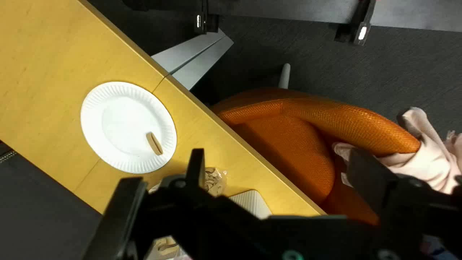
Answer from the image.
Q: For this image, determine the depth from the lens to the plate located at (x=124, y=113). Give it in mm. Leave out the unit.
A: 587
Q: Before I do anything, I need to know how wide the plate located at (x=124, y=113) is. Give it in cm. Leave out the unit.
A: 22.5
